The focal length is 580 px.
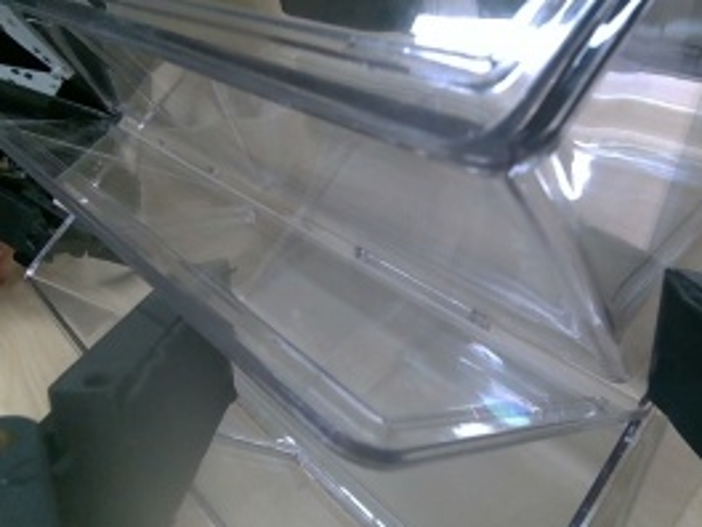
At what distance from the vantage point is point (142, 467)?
0.073 metres

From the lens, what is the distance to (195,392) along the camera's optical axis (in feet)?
0.279

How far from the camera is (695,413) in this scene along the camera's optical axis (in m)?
0.084

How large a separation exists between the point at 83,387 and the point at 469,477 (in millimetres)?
208

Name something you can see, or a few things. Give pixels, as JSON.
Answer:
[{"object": "tilted clear drawer", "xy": [360, 307]}]

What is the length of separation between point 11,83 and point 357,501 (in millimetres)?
330

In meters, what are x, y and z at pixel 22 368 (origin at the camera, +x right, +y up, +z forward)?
(-0.195, -0.063, 0.356)

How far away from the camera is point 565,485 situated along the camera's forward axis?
0.232 meters

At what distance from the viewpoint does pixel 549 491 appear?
0.761 ft

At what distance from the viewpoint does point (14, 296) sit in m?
0.416

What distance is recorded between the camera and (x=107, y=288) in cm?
39.1

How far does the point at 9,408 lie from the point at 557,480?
0.292 metres

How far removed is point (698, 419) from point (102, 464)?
0.271ft

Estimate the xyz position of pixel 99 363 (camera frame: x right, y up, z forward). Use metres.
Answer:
(-0.031, -0.012, 0.073)

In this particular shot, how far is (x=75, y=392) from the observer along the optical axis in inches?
2.66
